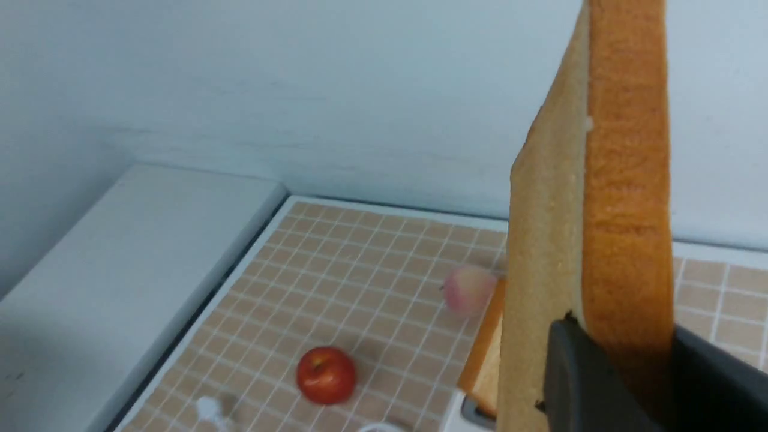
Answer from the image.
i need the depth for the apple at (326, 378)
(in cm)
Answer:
The camera is 69.7 cm from the apple at (326, 378).
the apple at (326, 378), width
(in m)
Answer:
Something like 0.077 m.
